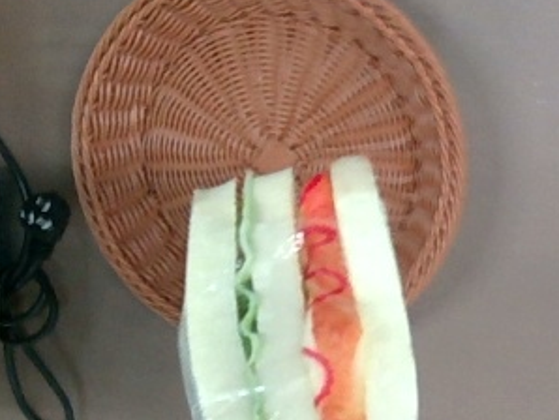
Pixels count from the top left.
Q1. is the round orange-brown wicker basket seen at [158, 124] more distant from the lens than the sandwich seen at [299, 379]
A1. yes

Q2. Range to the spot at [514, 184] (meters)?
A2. 0.562 m

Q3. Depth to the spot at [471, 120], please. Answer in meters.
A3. 0.561 m

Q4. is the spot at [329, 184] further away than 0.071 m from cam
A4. yes

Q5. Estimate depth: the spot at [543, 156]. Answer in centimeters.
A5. 55.3 cm

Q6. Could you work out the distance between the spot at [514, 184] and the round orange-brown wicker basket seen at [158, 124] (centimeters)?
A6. 28.5 cm

